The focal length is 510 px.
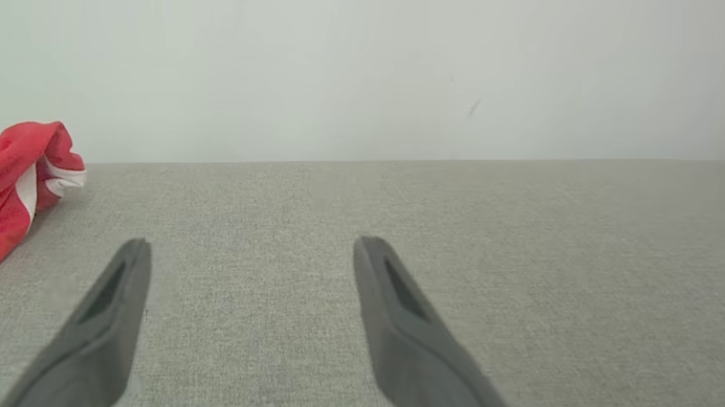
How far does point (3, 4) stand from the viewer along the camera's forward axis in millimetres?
460

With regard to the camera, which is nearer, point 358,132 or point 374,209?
point 374,209

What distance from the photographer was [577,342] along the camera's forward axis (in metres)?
0.266

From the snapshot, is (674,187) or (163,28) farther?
(163,28)

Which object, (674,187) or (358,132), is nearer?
(674,187)

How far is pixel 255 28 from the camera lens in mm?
534

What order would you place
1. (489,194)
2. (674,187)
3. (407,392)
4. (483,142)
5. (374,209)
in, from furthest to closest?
1. (483,142)
2. (674,187)
3. (489,194)
4. (374,209)
5. (407,392)

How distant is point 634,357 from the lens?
0.864 ft

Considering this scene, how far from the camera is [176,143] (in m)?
0.564

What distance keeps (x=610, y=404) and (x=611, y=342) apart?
4.1 cm

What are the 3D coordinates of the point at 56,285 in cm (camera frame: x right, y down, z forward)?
(-16.8, 4.5, 24.9)

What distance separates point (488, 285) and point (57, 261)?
0.815 ft

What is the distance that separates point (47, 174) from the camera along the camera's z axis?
0.298 meters

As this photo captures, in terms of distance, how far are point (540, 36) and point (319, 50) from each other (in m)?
0.243

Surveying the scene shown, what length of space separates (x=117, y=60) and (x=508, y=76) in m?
0.435

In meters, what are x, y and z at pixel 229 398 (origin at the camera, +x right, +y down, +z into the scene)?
(-0.055, 0.083, 0.204)

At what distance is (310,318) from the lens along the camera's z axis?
0.252 metres

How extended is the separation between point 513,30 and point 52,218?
509mm

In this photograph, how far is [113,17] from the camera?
1.619 feet

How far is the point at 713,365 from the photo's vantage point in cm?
26.7

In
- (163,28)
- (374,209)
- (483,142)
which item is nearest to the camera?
(374,209)

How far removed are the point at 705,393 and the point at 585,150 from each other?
0.481 meters

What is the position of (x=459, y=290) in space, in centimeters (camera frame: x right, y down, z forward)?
(5.0, 4.7, 28.7)
